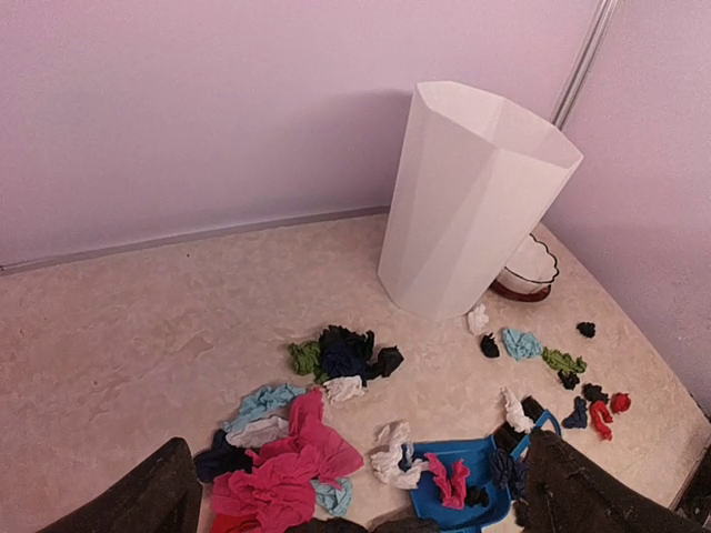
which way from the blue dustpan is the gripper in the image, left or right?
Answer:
left
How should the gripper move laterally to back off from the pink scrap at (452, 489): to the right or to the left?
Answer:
left
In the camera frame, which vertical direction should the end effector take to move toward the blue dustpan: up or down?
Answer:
down
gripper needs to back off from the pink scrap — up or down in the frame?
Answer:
up
